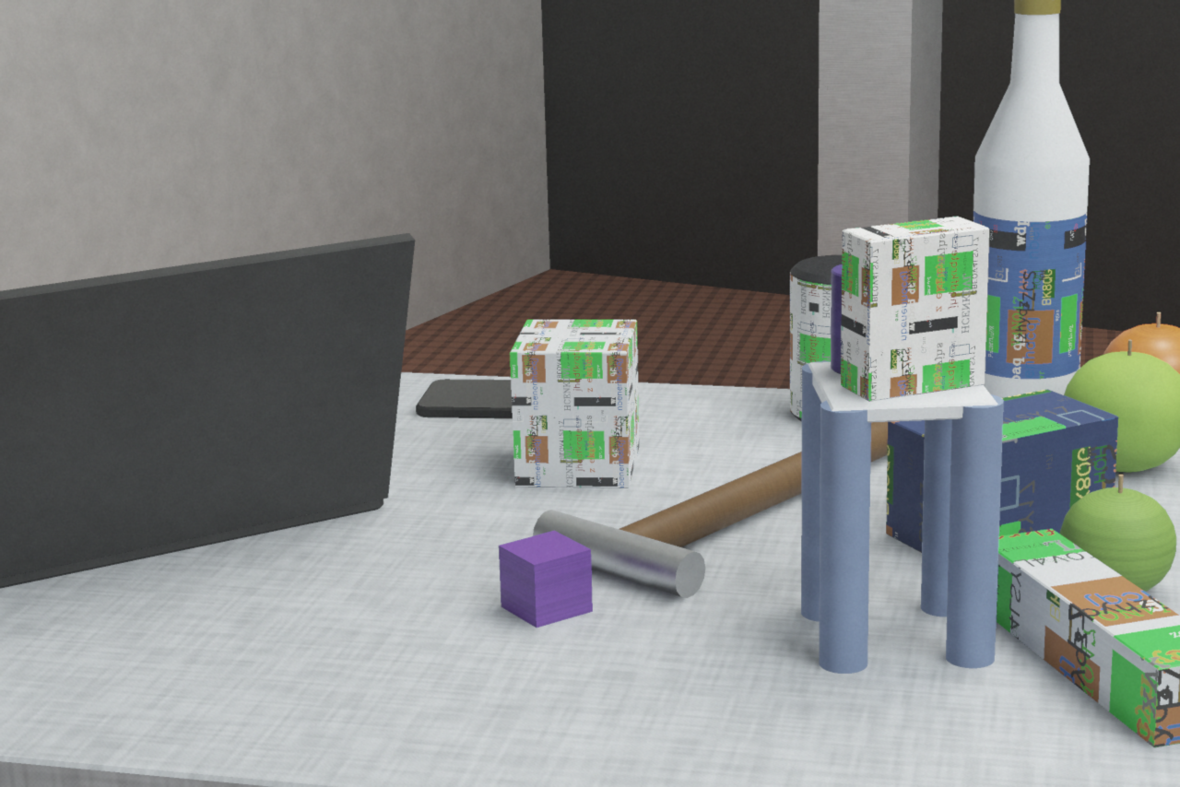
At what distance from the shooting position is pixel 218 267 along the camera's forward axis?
1140 mm

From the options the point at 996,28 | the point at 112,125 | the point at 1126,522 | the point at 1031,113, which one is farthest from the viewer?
the point at 996,28

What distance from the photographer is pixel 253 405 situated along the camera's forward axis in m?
1.207

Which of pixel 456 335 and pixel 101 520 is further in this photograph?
pixel 456 335

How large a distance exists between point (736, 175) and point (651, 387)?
3582mm

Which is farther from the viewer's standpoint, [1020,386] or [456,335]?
[456,335]

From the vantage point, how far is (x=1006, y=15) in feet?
15.168

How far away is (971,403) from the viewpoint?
1.016 m

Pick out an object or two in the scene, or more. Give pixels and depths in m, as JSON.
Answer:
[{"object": "laptop", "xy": [197, 403], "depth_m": 1.186}, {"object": "block", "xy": [546, 579], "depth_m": 1.112}]

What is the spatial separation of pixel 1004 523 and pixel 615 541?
0.228 m

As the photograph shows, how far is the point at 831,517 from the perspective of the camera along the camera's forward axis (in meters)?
1.028

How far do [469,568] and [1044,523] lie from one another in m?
0.340

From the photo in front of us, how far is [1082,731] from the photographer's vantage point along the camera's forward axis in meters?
0.981

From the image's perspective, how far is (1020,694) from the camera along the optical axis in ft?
3.352

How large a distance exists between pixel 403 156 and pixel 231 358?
11.920 feet

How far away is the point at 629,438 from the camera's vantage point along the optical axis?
4.349ft

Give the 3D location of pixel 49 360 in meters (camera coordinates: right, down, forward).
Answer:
(-0.296, -0.018, 1.120)

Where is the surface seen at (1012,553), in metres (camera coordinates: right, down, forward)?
(0.225, 0.085, 1.091)
